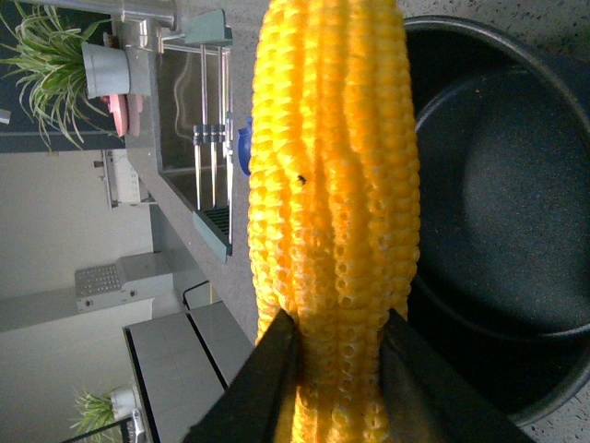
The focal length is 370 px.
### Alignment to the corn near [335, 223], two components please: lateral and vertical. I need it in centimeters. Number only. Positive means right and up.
(0.1, 2.8)

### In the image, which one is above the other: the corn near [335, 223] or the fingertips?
the corn near [335, 223]

